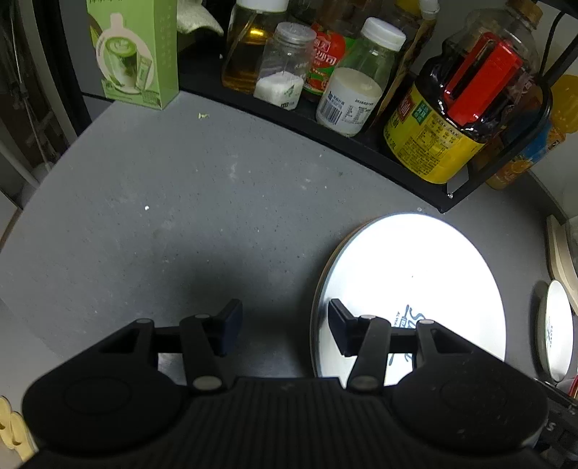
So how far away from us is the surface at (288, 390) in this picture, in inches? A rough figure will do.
2 inches

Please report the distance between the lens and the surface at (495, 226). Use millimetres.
305 millimetres

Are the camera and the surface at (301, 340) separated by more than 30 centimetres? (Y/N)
N

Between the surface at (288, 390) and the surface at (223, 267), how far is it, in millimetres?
151 millimetres

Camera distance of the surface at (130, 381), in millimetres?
52 millimetres

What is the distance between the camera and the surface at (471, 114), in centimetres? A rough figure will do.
17 centimetres

